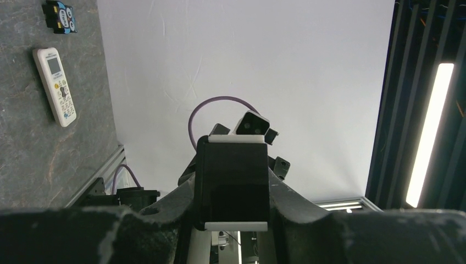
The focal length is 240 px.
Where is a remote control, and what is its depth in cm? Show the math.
Position in the image: (57, 88)
Edges: (43, 49), (68, 124)
Apparent size = √((68 - 43)² + (124 - 49)²) = 79 px
Real size ≈ 13.0 cm
Distance = focal length × real size / apparent size = 240 × 13.0 / 79 = 39.5 cm
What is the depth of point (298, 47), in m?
0.776
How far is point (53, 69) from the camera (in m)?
0.389
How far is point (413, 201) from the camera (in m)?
1.986
